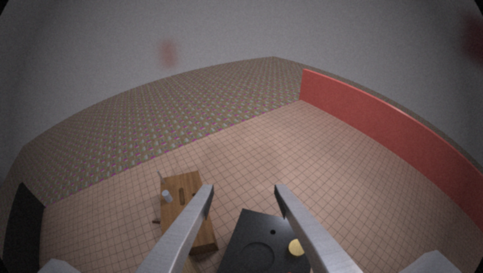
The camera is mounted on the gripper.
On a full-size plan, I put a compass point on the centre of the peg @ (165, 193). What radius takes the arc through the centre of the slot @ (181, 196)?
2.3 centimeters
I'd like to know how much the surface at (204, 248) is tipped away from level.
90°
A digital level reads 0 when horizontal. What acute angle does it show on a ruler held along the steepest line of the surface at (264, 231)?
0°
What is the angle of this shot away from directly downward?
53°
